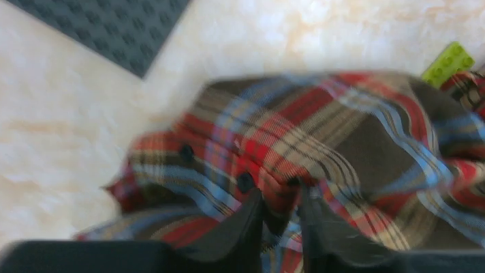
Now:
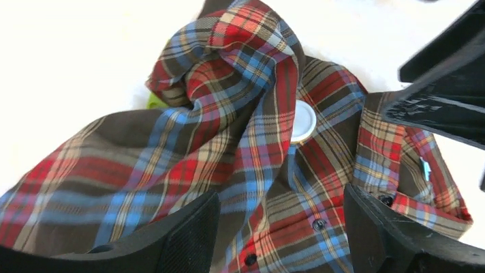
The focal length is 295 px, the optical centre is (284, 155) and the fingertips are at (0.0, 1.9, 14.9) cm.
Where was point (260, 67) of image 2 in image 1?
out of view
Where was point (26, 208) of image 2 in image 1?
[337, 90]
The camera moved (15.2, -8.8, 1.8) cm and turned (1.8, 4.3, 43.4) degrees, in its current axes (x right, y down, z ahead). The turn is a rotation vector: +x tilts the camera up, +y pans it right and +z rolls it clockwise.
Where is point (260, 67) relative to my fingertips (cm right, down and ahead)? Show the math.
Same point in image 1: out of view, so can't triangulate
Depth ~ 22.2 cm
Right of the camera = (x - centre x) * depth / focal length = (260 - 284) * 22.2 / 295 = -1.8 cm
Down from the camera = (y - centre y) * depth / focal length = (67 - 155) * 22.2 / 295 = -6.6 cm
From the fingertips = (right, down, depth) - fingertips = (-1.8, -6.6, 22.2) - (0.0, 1.9, 14.9) = (-1.8, -8.5, 7.3) cm
Would closing now pinch that exact spot? no
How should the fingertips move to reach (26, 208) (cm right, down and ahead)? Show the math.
Same point in image 1: (337, 90)
Lens distortion: small
Corrected for the turn = (337, 90) rotated by (-1.8, -4.3, -43.4) degrees = (261, 89)
Shift in x = 261 - 26 = 235 px
Pixels from centre = 261 - 284 = -23 px
Depth = (focal length * move right - pixels from centre * move ahead) / shift = (295 * 15.2 - (-23) * 1.8) / 235 = (4484 - (-41.4)) / 235 = 4525.4 / 235 = 19.3 cm
Right of the camera ~ -17.2 cm
Down from the camera ~ 3.5 cm
From the fingertips = (right, down, depth) - fingertips = (-17.2, 3.5, 19.3) - (0.0, 1.9, 14.9) = (-17.2, 1.6, 4.4) cm
Would closing now pinch that exact spot? no
